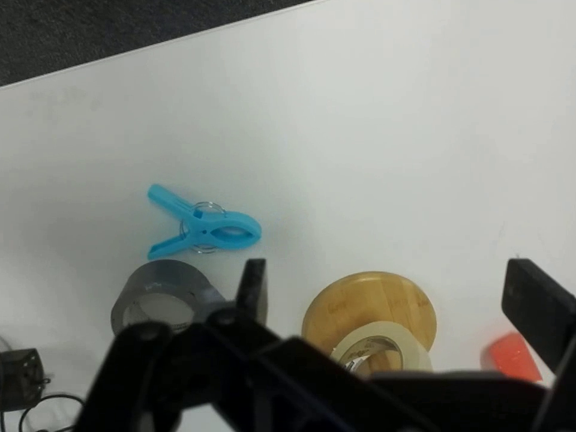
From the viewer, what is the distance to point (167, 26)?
3.701 feet

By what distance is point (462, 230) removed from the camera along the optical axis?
0.504 meters

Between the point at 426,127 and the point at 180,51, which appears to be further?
the point at 426,127

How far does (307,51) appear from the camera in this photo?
418mm

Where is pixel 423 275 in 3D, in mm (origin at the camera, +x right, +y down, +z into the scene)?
(163, 71, 526)

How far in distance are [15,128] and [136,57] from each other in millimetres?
141

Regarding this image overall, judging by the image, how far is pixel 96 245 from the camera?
0.491m

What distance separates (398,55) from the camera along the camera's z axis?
1.387 feet

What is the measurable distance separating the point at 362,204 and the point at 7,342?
45.8 centimetres

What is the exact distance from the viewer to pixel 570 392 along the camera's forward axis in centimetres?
7.9

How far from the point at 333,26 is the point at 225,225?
0.733ft

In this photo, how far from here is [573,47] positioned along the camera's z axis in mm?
427

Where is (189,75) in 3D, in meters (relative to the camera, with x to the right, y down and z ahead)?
(-0.093, -0.134, 0.422)

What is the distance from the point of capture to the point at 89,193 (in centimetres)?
46.6

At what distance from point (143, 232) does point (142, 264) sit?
1.60 inches

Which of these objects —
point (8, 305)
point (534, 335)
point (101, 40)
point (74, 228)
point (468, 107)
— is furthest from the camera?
point (101, 40)

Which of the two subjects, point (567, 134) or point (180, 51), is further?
point (567, 134)
